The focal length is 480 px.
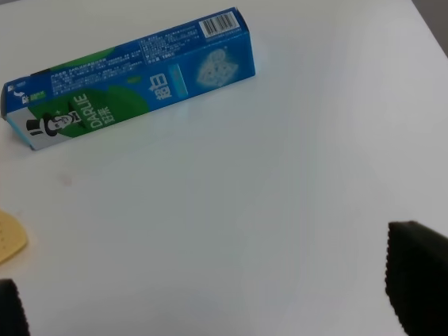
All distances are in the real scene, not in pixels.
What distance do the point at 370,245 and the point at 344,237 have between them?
0.019 meters

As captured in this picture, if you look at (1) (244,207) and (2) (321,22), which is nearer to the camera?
(1) (244,207)

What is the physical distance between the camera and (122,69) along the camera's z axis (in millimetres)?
427

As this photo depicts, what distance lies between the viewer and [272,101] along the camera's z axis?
18.04 inches

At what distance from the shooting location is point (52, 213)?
15.82 inches

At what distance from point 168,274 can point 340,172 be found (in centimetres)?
16.4

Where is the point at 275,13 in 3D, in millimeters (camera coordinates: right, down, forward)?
(58, -176, 546)

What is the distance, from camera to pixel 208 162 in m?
0.420

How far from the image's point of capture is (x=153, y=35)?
44.8cm

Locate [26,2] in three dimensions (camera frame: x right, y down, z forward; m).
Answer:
(-0.246, -0.206, 0.605)

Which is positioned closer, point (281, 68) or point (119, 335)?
point (119, 335)

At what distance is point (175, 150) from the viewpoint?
432 mm

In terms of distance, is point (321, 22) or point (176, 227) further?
point (321, 22)

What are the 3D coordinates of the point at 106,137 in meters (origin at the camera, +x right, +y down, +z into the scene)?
(-0.110, -0.029, 0.449)

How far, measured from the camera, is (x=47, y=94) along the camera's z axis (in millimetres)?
418

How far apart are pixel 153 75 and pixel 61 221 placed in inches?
5.93

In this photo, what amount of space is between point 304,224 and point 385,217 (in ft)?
0.201

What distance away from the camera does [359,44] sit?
1.631 ft

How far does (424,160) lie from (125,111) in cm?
27.0

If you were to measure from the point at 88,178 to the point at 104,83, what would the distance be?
84 millimetres

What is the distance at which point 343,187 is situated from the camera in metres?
0.390
